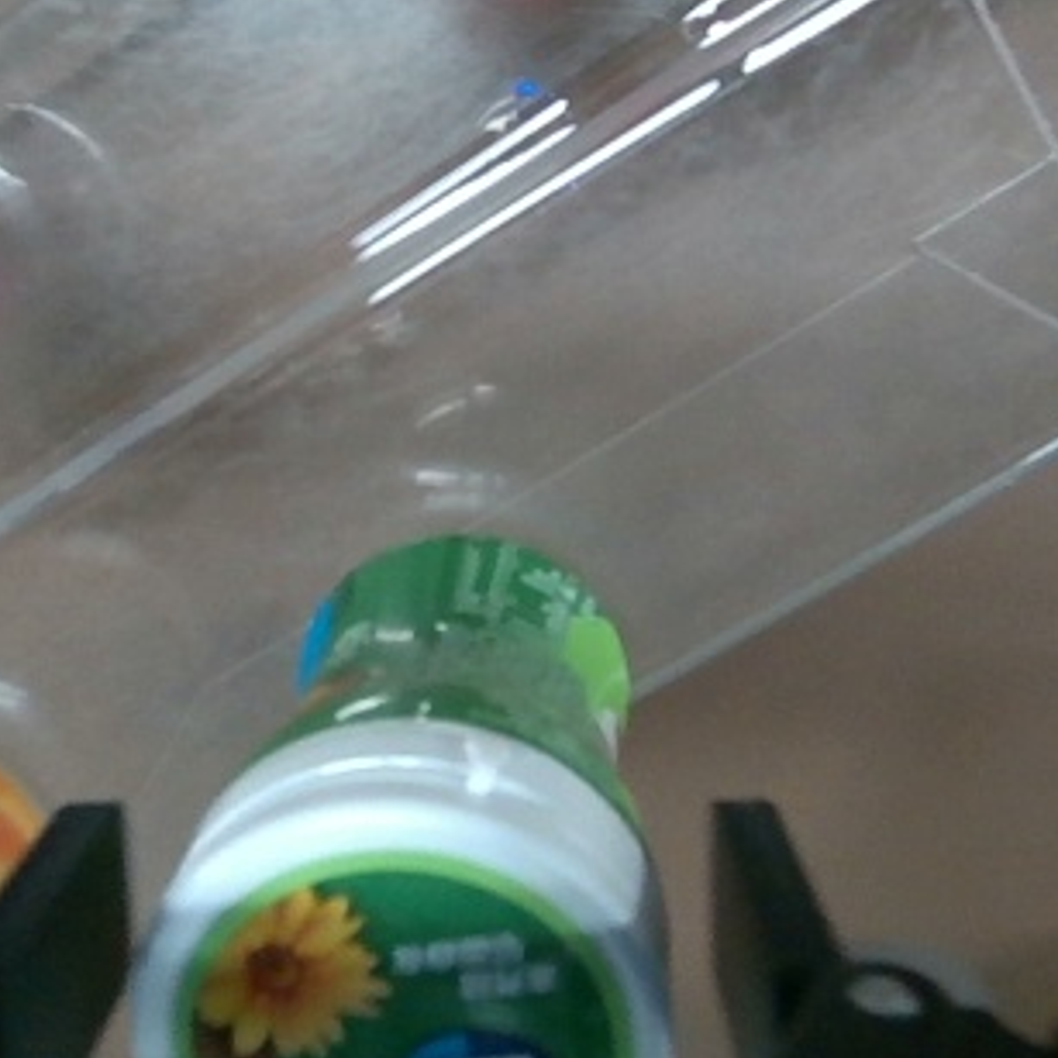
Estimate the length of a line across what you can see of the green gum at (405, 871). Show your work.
Physical size ≈ 4.9 cm
Opposite edges: (174, 871), (656, 871)
Size in pixels = 656 - 174 = 482 px
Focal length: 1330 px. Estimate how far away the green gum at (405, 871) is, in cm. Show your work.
Depth = focal length * physical size / size in pixels = 1330 * 4.9 / 482 = 13.5 cm
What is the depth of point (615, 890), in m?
0.129
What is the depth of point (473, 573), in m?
0.189
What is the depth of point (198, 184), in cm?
34.2
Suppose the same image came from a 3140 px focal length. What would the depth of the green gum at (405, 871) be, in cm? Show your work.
Depth = focal length * physical size / size in pixels = 3140 * 4.9 / 482 = 31.9 cm
